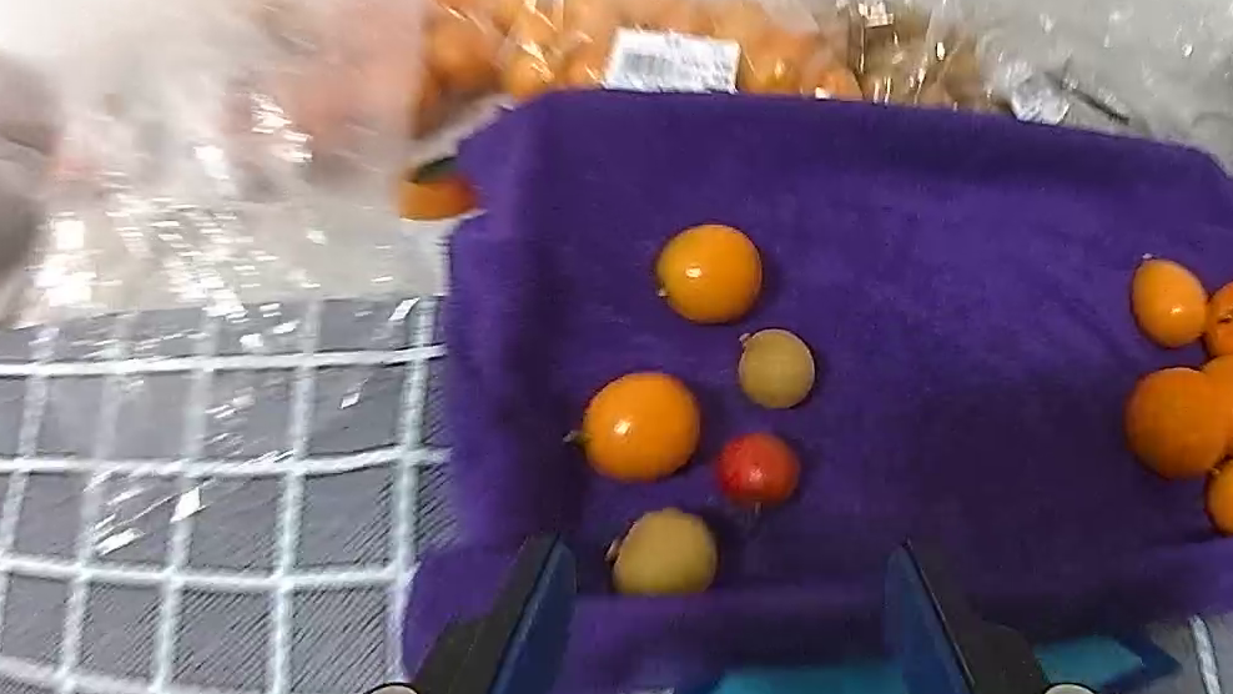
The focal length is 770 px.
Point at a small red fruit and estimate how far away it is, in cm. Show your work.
Pixel: (759, 466)
Edges: (716, 470), (799, 470)
Size in pixels = 799 - 716 = 83 px
Physical size ≈ 2.4 cm
Depth = focal length · physical size / size in pixels = 770 · 2.4 / 83 = 22.3 cm
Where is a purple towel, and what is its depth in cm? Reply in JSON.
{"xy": [944, 195], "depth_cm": 32.1}
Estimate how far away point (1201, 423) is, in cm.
23.3
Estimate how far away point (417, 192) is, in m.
0.294
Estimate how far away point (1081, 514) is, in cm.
23.8
